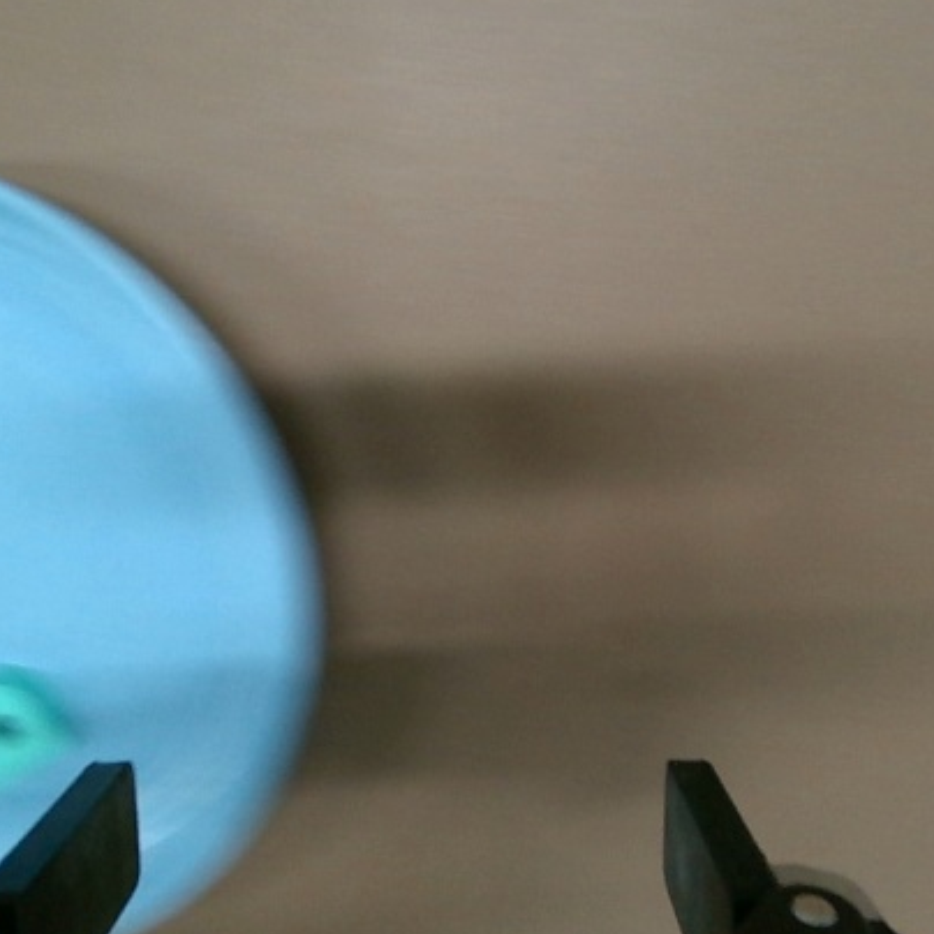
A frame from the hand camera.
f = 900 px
[request] How far should I advance the hand so its fingertips are level with the blue plate at <15, 546>?
[reply] 5.4 cm
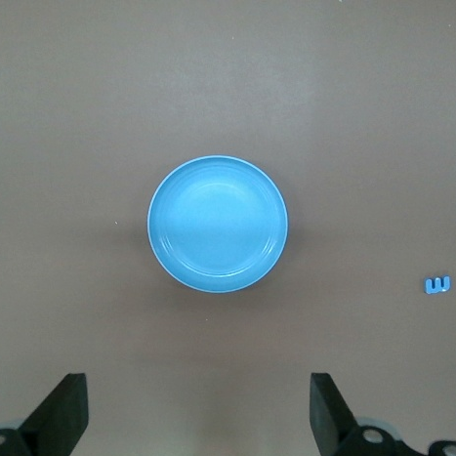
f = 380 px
[request] How far should I advance the hand so its fingertips are level with the blue plate at <217, 220>?
[reply] 39.5 cm
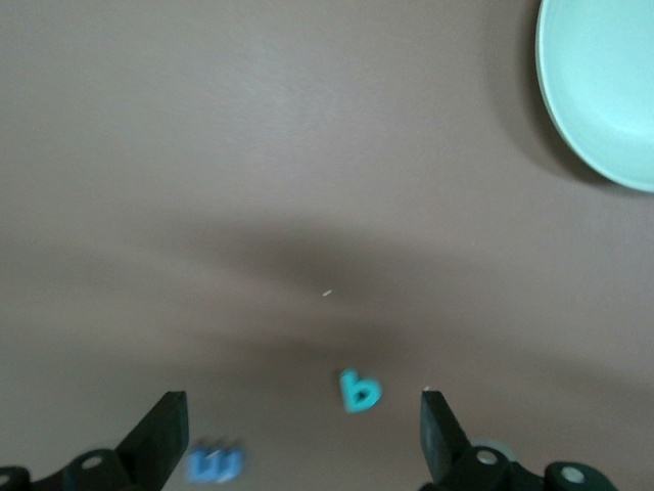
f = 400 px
[request] How far should I advance the hand so its fingertips are level with the blue plate at <594, 43>?
[reply] 11.7 cm
